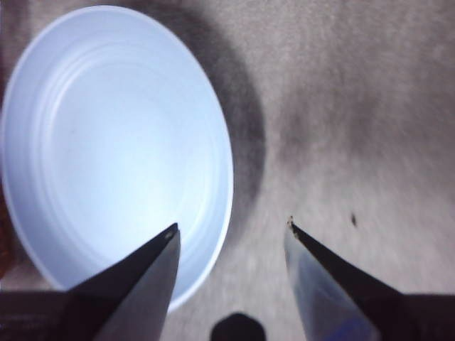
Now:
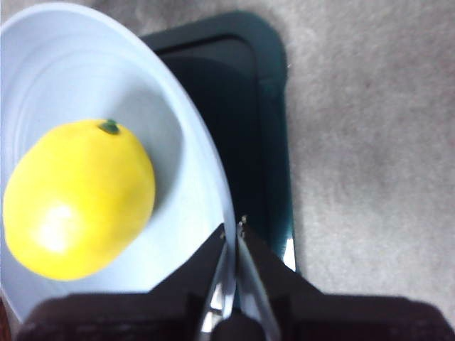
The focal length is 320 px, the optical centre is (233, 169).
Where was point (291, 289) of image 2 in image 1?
on the gripper
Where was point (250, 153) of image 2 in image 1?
out of view
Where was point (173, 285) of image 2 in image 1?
on the gripper
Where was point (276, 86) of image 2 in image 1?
out of view
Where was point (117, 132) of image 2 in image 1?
out of view
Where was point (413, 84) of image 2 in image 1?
out of view
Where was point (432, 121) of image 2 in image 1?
out of view
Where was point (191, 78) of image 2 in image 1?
out of view
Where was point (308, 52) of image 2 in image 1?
out of view
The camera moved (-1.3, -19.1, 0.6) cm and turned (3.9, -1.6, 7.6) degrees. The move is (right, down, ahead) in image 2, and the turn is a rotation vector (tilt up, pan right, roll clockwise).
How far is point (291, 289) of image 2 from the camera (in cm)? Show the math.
Match in image 1: it moves with the camera, so can't triangulate
Estimated depth ≈ 8.1 cm
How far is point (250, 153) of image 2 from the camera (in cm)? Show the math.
Match in image 1: out of view, so can't triangulate
Estimated depth ≈ 16.2 cm
